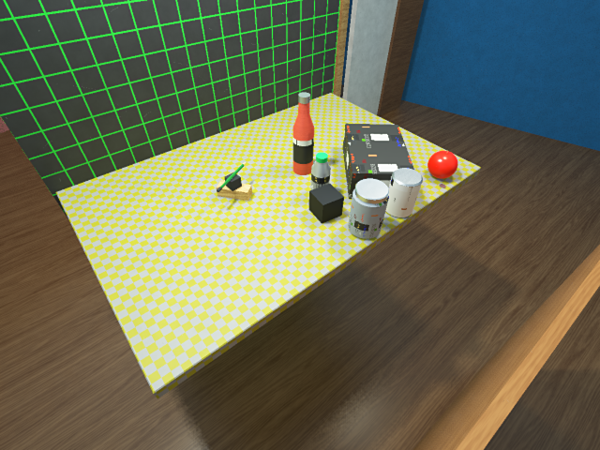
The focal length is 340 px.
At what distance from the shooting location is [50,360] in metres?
1.48

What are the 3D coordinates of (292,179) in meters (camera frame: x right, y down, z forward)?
(-0.023, -0.133, 0.989)

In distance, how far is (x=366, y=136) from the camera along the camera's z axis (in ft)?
3.27

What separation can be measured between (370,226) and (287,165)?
373 millimetres

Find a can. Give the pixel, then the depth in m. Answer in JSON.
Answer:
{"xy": [403, 191], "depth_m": 0.815}

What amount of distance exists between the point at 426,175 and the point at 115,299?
871 mm

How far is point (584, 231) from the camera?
2083 millimetres

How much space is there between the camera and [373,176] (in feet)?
2.87

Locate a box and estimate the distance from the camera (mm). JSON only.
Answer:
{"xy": [373, 153], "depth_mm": 933}

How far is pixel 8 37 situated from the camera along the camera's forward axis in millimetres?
708

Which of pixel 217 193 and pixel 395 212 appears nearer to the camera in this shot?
pixel 395 212

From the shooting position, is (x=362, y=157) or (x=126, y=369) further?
(x=126, y=369)

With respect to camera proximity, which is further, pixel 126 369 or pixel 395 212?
pixel 126 369

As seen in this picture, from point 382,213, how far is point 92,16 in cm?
80.2

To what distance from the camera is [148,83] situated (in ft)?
3.06

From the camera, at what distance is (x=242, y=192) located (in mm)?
901

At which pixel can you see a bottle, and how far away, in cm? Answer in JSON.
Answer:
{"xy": [303, 138], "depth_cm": 91.5}

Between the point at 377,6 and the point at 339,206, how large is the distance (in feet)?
7.15

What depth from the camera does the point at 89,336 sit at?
1.56m

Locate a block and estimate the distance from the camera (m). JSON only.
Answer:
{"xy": [237, 193], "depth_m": 0.907}

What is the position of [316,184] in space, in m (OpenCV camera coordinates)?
(0.043, -0.107, 0.890)
